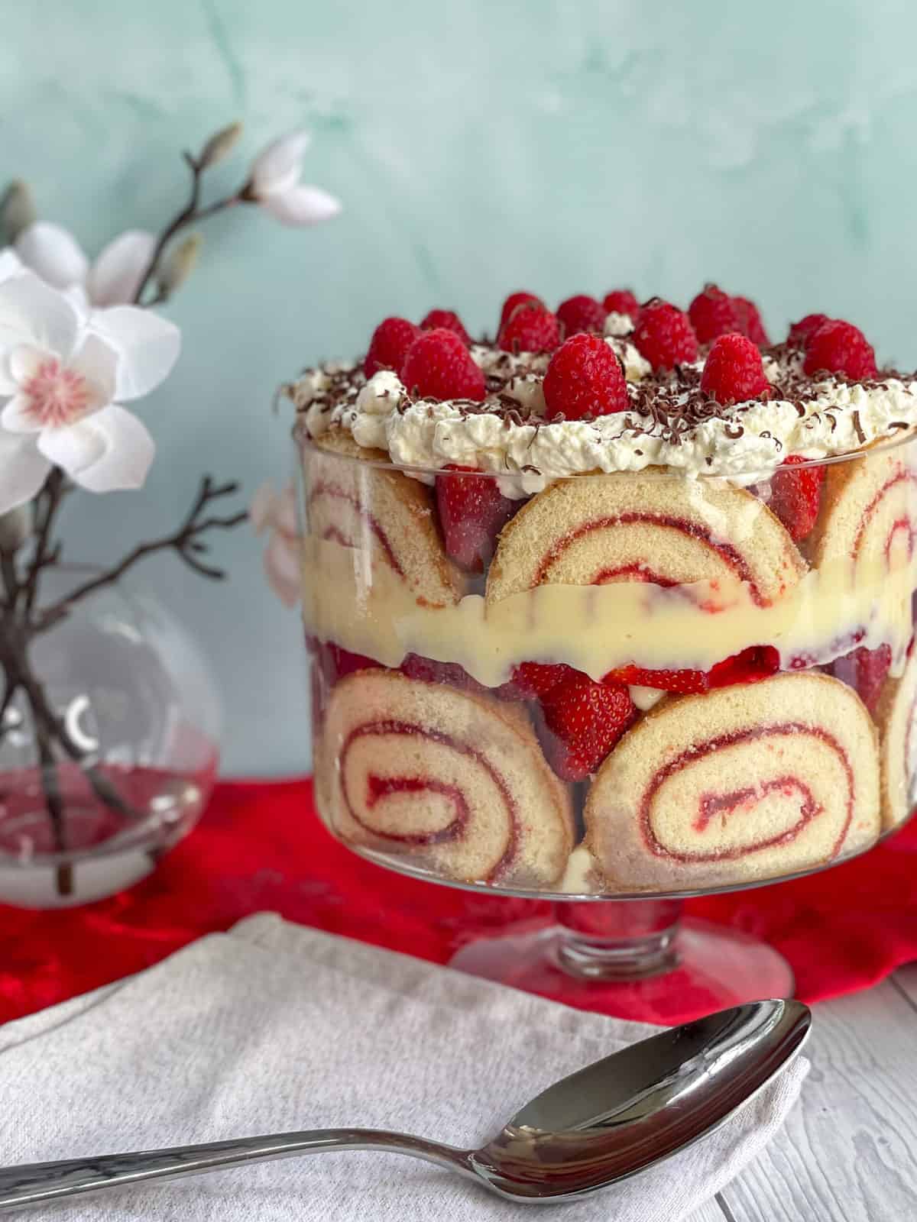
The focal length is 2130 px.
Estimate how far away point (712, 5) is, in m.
0.772
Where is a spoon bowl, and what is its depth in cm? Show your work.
Position in the image: (641, 1104)
Edge pixels: (487, 1182), (810, 1016)
Apparent size = sqrt((810 - 487)^2 + (1182 - 1016)^2) = 363 px
Actual size ≈ 9.9 cm
Distance = focal length * actual size / apparent size = 2130 * 9.9 / 363 = 58.1 cm
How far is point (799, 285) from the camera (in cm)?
80.7
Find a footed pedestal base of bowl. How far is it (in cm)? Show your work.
Position in the image: (633, 961)
Edge pixels: (460, 951), (790, 971)
Apparent size = sqrt((790 - 460)^2 + (971 - 951)^2) = 331 px
Actual size ≈ 10.7 cm
Distance = focal length * actual size / apparent size = 2130 * 10.7 / 331 = 68.9 cm
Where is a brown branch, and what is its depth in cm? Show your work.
Position in the image: (165, 544)
Edge pixels: (30, 627), (236, 490)
Apparent size = sqrt((236 - 30)^2 + (627 - 490)^2) = 247 px
Actual size ≈ 8.7 cm
Distance = focal length * actual size / apparent size = 2130 * 8.7 / 247 = 75.0 cm
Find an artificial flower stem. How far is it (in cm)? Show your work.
Position in the image: (179, 225)
Edge pixels: (137, 305), (205, 166)
Apparent size = sqrt((205 - 137)^2 + (305 - 166)^2) = 155 px
Actual size ≈ 5.4 cm
Distance = focal length * actual size / apparent size = 2130 * 5.4 / 155 = 74.2 cm
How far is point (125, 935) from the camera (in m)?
0.719
